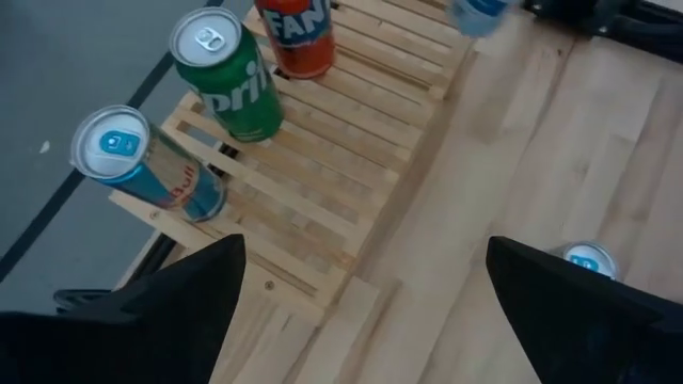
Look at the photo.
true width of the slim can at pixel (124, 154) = 1.9 inches
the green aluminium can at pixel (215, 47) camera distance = 9.8 inches
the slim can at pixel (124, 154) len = 5.1 inches
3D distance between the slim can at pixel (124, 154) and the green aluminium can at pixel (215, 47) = 3.9 inches
